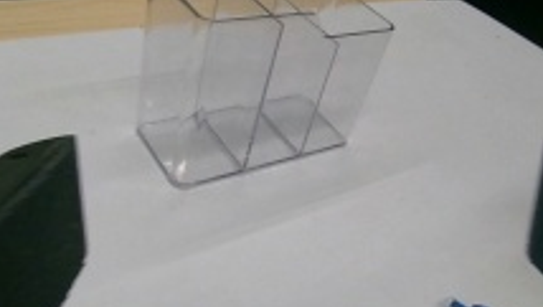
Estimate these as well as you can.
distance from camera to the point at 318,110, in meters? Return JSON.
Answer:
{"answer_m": 0.323}
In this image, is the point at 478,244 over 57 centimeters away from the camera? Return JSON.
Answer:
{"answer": false}
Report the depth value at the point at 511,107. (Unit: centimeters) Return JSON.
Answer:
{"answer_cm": 46.0}
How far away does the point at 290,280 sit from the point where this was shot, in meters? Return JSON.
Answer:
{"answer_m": 0.268}
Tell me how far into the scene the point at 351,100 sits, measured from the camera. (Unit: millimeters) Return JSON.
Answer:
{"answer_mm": 334}
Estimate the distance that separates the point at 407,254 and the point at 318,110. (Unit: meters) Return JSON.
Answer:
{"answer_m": 0.096}
